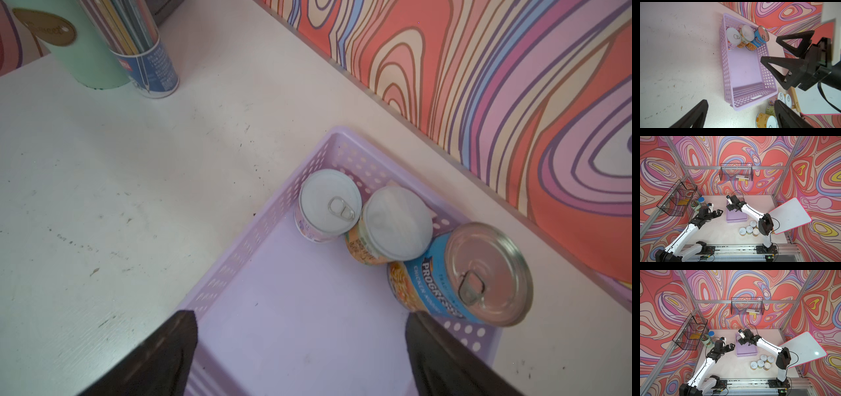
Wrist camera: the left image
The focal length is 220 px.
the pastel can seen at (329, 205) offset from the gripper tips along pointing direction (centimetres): 16.4
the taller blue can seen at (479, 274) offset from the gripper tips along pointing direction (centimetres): 9.5
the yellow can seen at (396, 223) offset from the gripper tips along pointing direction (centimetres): 14.0
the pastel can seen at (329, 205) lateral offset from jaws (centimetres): 2.4 to the right
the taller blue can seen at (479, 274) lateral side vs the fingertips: right
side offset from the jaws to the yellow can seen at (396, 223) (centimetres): 9.5 to the right
